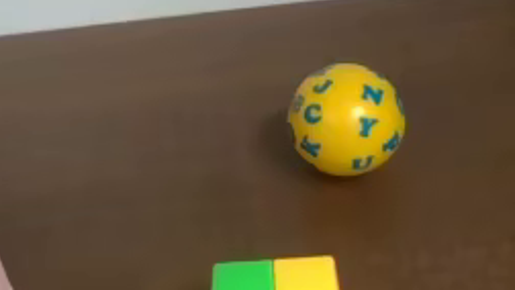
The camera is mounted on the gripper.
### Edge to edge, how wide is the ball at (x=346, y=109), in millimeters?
~63mm

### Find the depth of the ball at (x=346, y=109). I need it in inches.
~14.0in

